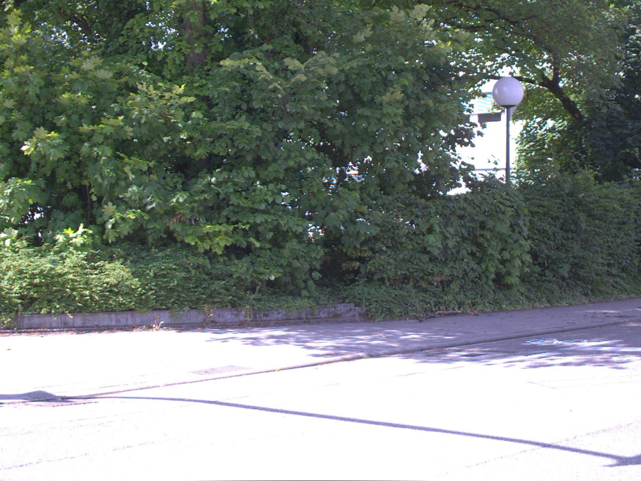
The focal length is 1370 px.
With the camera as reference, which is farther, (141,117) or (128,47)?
(128,47)

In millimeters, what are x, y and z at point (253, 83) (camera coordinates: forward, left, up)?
(19913, 973, 2260)

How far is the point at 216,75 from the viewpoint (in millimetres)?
20310

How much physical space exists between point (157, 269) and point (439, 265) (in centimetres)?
466

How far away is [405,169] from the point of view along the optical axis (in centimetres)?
2017

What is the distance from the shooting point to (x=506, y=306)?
877 inches

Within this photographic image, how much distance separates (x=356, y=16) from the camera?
73.4ft

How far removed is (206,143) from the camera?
1975cm

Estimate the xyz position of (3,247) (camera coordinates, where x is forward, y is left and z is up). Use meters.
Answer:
(18.19, 4.21, -0.09)

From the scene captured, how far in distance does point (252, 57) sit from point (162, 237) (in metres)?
2.71

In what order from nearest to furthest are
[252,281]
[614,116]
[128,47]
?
[252,281]
[128,47]
[614,116]

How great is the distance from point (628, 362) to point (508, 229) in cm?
729

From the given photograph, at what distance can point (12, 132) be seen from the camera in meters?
18.4

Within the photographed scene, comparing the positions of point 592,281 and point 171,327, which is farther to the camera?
point 592,281

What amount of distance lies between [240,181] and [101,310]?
2.77m

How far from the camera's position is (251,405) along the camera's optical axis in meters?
11.7

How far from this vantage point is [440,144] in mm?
20287

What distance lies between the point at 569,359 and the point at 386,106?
6.06 m

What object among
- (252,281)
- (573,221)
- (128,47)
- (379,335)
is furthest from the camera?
(573,221)

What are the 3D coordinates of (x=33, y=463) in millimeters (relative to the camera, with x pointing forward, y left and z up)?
(8699, 1824, -1408)

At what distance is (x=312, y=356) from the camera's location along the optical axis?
622 inches

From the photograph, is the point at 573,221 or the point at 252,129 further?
the point at 573,221

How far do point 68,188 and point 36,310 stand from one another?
2256 millimetres
